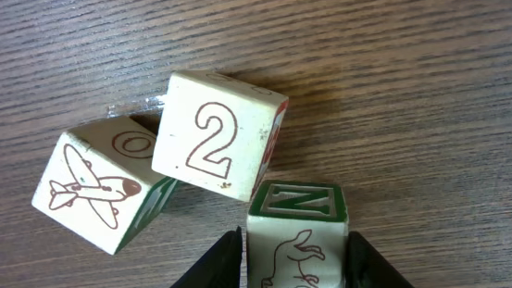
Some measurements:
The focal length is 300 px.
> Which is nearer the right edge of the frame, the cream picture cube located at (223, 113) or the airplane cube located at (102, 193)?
the cream picture cube
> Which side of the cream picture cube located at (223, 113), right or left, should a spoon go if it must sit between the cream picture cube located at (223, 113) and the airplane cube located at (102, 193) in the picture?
left
